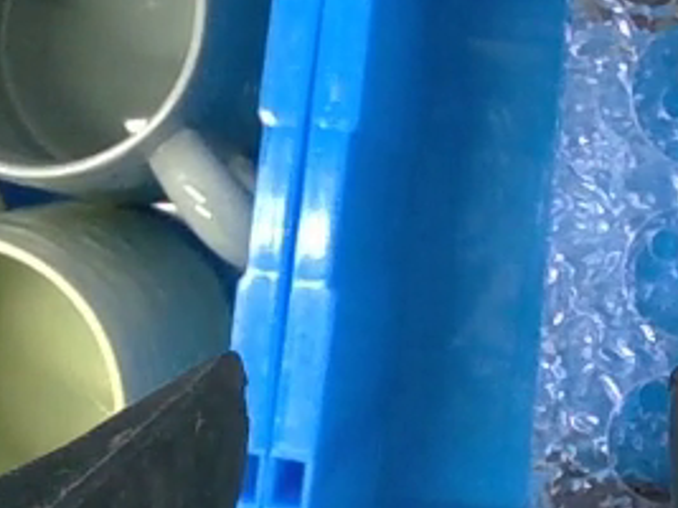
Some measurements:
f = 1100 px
(1) Could you estimate how far the spot at pixel <29, 326> is from the camera? (in m)
Solution: 0.373 m
(2) Camera distance of the spot at pixel <498, 450>? (in m)
Solution: 0.362 m
(3) Which one's nearer, the spot at pixel <257, 420> or the spot at pixel <105, 262>?
Solution: the spot at pixel <257, 420>
(4) I need to know: is the spot at pixel <19, 445> over 0.8 m from the camera? Yes or no?
Solution: no
